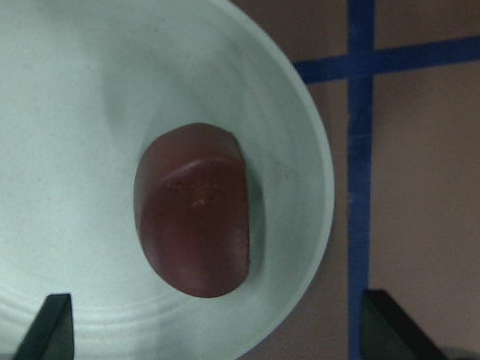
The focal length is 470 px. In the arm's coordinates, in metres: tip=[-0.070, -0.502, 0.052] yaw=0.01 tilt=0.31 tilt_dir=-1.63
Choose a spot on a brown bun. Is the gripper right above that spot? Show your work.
Brown bun: pixel (194, 207)
Spot straight below the gripper: (211, 278)
Error right in the image ≈ -0.007 m
Error up in the image ≈ 0.030 m
Image right, in the arm's axes = (cos(yaw), sin(yaw)) = (cos(0.01), sin(0.01)) = (1.000, 0.010)
Image up, in the arm's axes = (-sin(yaw), cos(yaw)) = (-0.010, 1.000)
Move = error right × image right + error up × image up = -0.007 × (1.000, 0.010) + 0.030 × (-0.010, 1.000) = (-0.007, 0.030) m
Goal = tip + move = (-0.070, -0.502) + (-0.007, 0.030) = (-0.077, -0.472) m
Length of the move = √((-0.007)² + 0.030²) = 0.031 m
Lined up (within 0.02 m)? 0.031 ≥ 0.02, so no
